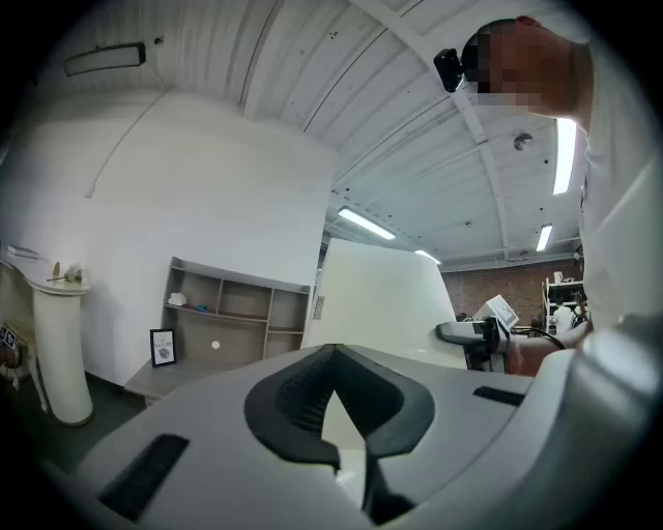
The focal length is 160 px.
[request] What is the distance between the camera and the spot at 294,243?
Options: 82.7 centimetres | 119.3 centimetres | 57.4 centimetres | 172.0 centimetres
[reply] 119.3 centimetres
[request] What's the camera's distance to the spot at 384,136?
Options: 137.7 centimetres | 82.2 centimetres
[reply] 137.7 centimetres
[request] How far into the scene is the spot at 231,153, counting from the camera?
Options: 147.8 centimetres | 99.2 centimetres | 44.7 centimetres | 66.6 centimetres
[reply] 99.2 centimetres
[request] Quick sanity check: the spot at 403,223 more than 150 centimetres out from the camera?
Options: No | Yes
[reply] Yes
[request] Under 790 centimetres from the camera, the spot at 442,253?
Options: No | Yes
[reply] Yes
